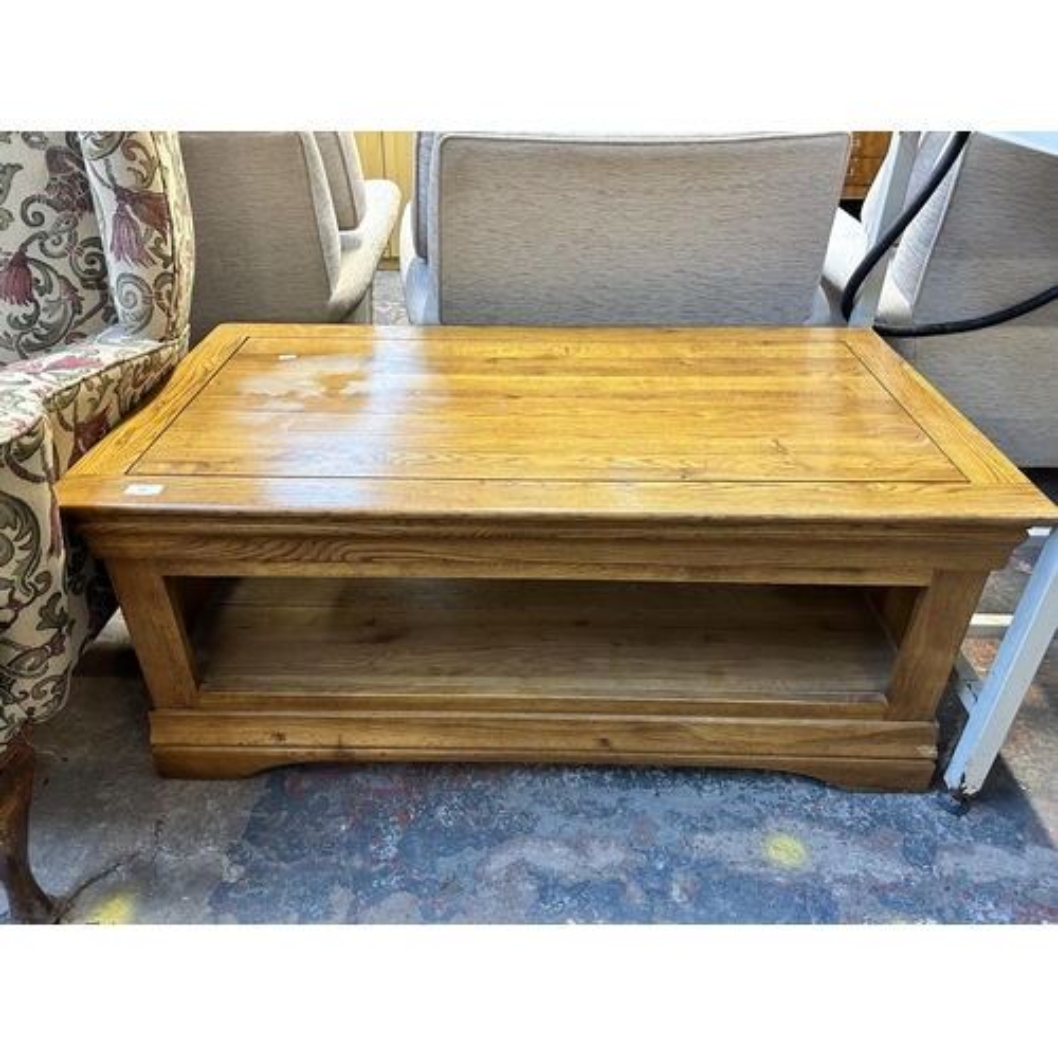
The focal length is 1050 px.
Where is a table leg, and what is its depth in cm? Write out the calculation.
Position in the image: (932, 642)
Edge pixels: (900, 718), (961, 570)
Size in pixels = sqrt((961 - 900)^2 + (718 - 570)^2) = 160 px
True size: about 22.5 cm
Depth = focal length * true size / size in pixels = 1050 * 22.5 / 160 = 147.7 cm
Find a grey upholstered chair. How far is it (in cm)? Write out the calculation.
Position in the image: (621, 229)
Edge pixels: (400, 238), (832, 221)
Size in pixels = sqrt((832 - 400)^2 + (238 - 221)^2) = 432 px
True size: about 74.7 cm
Depth = focal length * true size / size in pixels = 1050 * 74.7 / 432 = 181.6 cm
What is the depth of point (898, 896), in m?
1.471
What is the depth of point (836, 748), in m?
1.571
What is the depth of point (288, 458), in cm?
144.4
